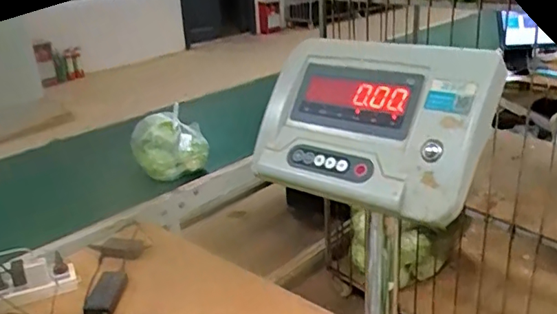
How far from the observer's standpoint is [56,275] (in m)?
1.19

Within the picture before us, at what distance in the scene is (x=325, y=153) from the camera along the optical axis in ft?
1.63

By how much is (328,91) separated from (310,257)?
5.938ft

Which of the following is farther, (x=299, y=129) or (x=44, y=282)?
(x=44, y=282)

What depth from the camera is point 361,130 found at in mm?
501

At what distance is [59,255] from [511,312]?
52.55 inches

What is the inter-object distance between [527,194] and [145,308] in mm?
1075

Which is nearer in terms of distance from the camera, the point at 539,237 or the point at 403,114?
the point at 403,114

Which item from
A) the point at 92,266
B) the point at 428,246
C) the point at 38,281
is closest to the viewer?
the point at 38,281

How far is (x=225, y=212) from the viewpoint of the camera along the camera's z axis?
2.71 metres

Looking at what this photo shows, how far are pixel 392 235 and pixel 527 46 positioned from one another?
2365 millimetres

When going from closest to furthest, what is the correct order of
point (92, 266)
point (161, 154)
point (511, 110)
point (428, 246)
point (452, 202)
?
point (452, 202)
point (92, 266)
point (161, 154)
point (428, 246)
point (511, 110)

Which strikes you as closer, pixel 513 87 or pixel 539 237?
pixel 539 237

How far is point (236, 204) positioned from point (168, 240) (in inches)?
53.40

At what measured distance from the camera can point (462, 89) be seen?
0.45m

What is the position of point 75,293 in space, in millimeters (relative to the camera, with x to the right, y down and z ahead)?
(-454, 305, 1184)

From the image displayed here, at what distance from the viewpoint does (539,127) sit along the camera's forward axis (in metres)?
2.60

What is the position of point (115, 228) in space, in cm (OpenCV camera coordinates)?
(-41.8, 18.3, 136.4)

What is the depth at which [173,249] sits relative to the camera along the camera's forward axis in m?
1.28

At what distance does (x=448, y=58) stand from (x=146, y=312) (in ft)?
2.94

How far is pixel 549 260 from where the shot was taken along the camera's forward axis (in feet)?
4.95

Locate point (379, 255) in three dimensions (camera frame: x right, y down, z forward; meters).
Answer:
(0.113, 0.109, 0.591)

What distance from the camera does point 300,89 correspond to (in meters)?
0.55
